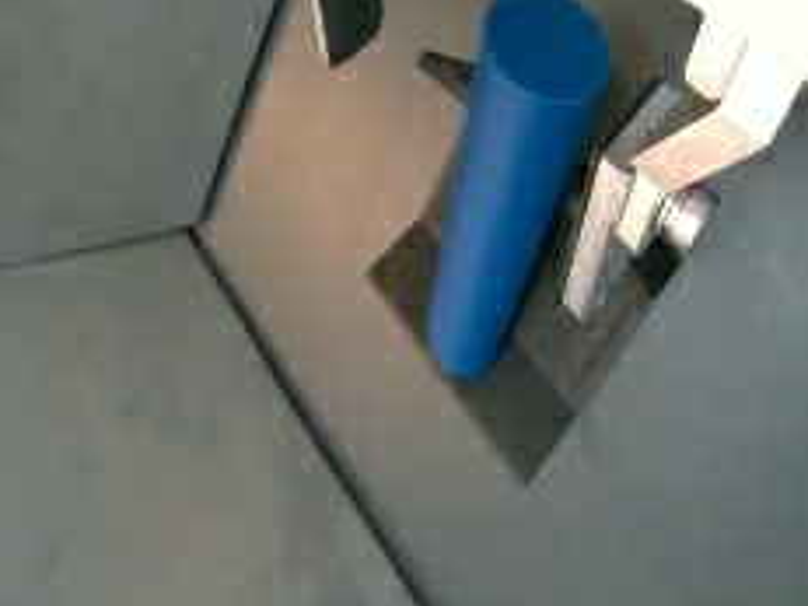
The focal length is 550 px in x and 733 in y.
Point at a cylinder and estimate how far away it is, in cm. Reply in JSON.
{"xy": [543, 64], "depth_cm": 16.3}
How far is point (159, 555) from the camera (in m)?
0.352
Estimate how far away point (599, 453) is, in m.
0.282
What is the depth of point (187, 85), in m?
0.383
